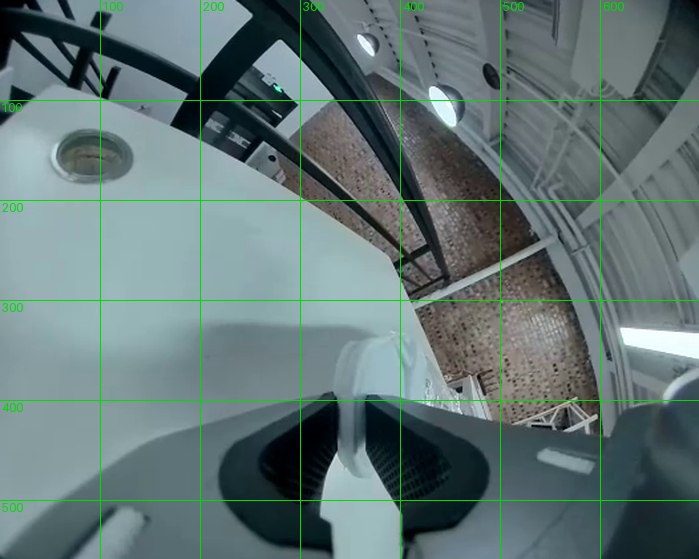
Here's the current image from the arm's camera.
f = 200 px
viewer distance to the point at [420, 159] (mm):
3163
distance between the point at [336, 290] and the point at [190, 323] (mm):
193
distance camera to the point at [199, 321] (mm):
111
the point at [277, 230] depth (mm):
226
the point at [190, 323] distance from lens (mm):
105
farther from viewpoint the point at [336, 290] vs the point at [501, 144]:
point at [501, 144]
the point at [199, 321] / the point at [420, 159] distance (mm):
3945
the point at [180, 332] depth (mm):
97
